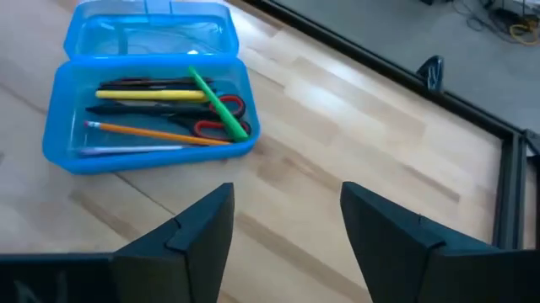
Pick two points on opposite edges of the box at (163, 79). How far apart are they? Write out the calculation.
True size ≈ 22.7 cm
Endpoints: (52, 92), (247, 70)
Apparent size = √((247 − 52)² + (92 − 70)²) = 196 px
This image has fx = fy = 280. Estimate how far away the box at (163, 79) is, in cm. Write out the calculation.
Distance from the camera = focal length × true size ÷ apparent size = 280 × 22.7 ÷ 196 = 32.4 cm
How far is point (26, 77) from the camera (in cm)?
33.9
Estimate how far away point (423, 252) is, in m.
0.062
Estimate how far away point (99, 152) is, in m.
0.300
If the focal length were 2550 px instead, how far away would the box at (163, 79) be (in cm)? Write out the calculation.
Distance from the camera = focal length × true size ÷ apparent size = 2550 × 22.7 ÷ 196 = 295.3 cm
